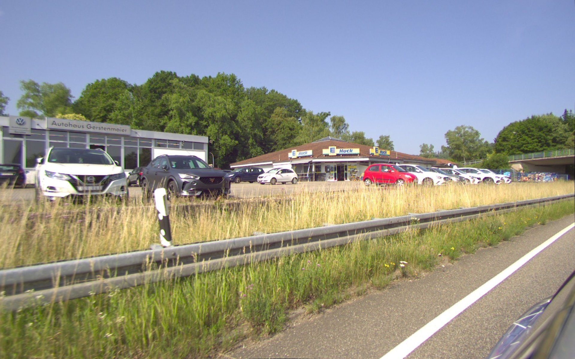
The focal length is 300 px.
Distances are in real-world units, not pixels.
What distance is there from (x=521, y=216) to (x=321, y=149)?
36.2 metres

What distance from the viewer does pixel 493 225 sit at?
22.7 feet

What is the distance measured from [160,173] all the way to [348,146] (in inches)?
1552

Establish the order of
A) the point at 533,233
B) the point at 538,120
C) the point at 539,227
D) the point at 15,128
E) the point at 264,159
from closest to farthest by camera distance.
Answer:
the point at 533,233, the point at 539,227, the point at 15,128, the point at 264,159, the point at 538,120

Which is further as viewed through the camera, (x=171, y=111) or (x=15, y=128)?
(x=171, y=111)

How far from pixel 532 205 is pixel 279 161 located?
118ft

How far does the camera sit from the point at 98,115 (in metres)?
73.8

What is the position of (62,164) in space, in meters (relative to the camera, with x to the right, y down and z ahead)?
(-5.17, -0.26, 6.95)

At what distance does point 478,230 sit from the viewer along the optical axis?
21.4ft

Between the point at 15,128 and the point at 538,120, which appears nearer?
the point at 15,128

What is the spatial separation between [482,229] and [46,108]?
83430 millimetres

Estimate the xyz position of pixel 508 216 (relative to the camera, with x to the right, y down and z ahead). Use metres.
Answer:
(6.38, 1.11, 8.43)

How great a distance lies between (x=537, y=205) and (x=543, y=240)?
155 inches

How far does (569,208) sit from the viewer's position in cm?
1259

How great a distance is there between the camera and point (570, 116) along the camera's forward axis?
224 feet

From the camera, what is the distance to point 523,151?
70.5 meters

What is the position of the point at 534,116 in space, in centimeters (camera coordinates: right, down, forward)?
(5979, -1376, 7086)

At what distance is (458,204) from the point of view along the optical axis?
26.2ft

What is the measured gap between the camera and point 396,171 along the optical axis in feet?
61.5

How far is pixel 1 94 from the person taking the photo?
55.1 m

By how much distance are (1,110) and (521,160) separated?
332ft

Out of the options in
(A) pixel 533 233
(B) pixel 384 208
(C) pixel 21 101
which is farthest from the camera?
(C) pixel 21 101
